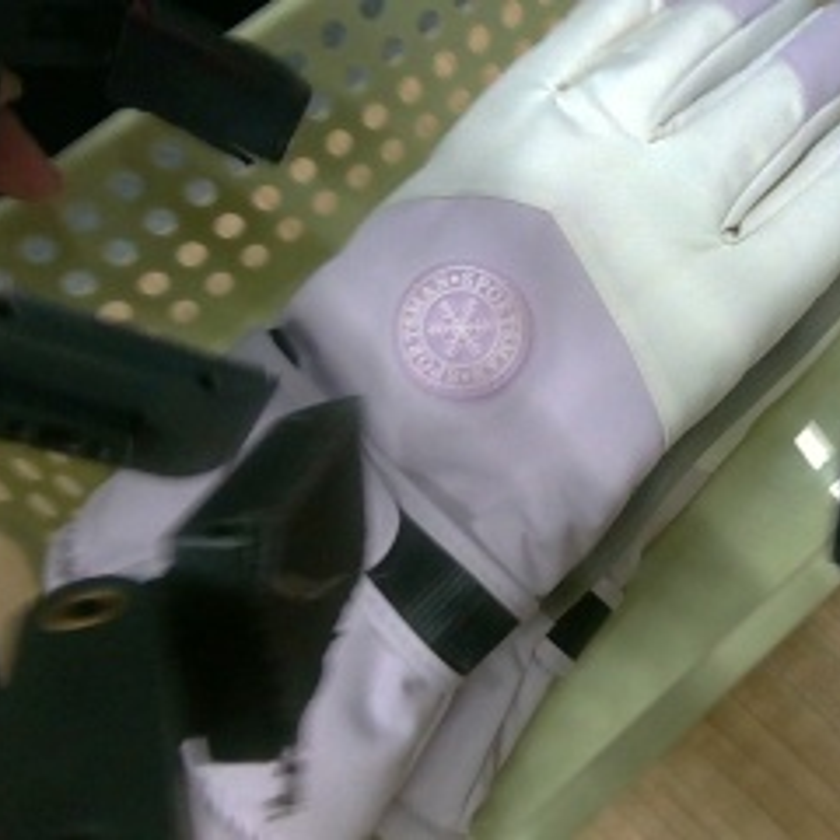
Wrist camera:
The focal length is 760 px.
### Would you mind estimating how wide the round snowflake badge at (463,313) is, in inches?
1.1 inches.

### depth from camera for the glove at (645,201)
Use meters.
0.167 meters.

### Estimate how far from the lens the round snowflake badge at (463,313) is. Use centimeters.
16.5 centimeters.

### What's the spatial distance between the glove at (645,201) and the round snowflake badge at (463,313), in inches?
1.9 inches.

